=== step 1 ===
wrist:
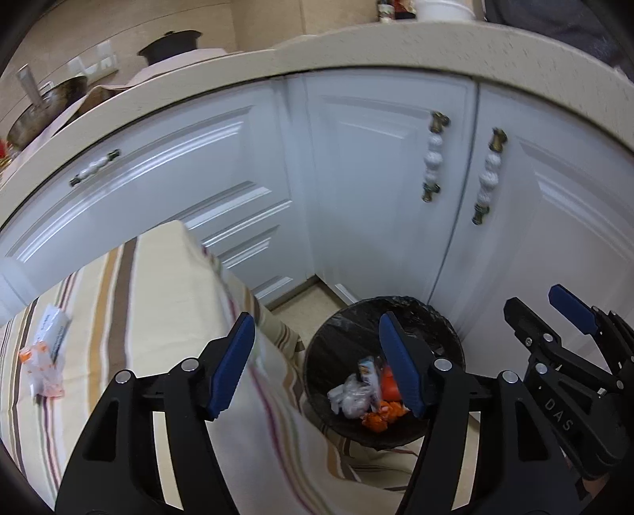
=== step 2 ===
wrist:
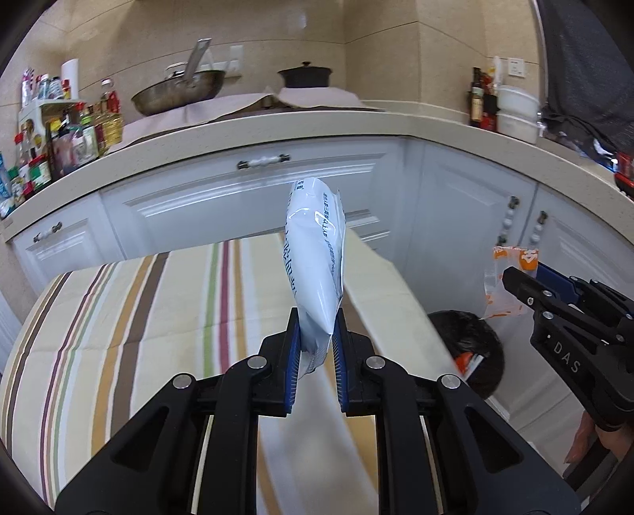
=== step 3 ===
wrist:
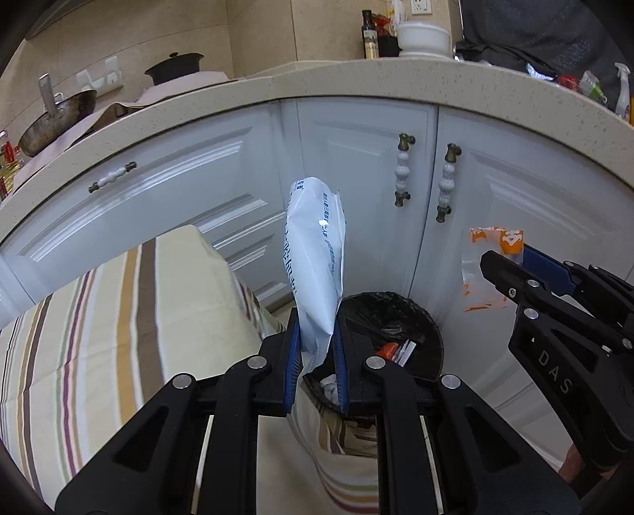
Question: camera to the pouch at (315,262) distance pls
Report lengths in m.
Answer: 0.112

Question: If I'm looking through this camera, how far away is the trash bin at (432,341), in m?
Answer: 0.425

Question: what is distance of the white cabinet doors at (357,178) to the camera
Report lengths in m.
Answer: 0.452

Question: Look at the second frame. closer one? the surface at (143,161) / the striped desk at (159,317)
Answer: striped desk at (159,317)

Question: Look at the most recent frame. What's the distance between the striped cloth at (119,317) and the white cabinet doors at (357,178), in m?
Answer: 0.453

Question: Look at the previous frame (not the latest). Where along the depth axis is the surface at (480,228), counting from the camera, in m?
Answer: 0.483

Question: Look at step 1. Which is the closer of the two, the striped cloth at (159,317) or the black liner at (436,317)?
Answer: striped cloth

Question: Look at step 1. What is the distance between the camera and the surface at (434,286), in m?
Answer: 0.391

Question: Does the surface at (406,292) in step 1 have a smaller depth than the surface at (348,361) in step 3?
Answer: No.

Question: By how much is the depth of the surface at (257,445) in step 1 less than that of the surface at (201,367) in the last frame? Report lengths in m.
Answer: 0.055

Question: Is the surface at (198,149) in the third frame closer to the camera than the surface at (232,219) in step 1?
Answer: Yes.

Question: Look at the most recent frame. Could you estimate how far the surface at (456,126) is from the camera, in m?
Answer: 0.252

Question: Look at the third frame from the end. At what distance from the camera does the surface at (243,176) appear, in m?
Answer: 0.505

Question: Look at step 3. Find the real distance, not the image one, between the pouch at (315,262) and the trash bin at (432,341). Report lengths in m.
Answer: 0.421

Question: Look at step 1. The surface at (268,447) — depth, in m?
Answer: 0.127

